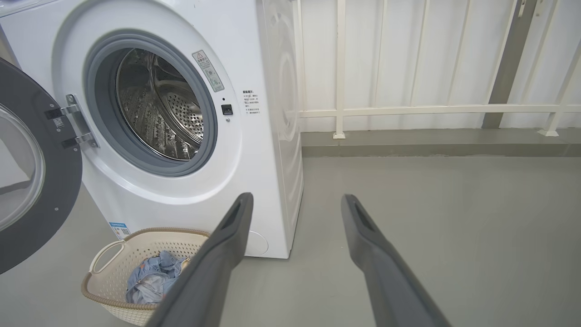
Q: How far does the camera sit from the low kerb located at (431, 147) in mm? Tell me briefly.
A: 1124 millimeters or so.
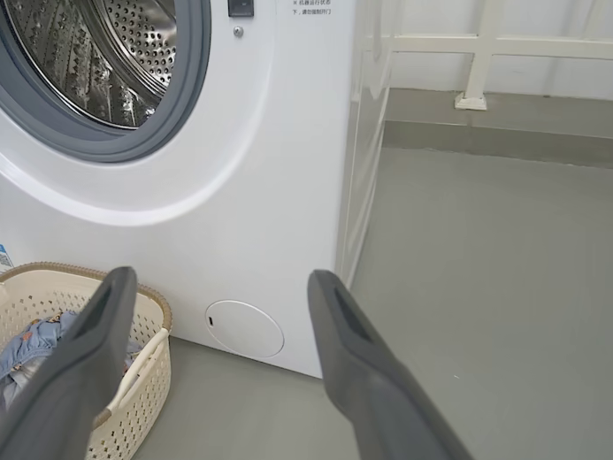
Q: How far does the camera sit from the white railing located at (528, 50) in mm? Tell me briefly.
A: 1044 millimeters or so.
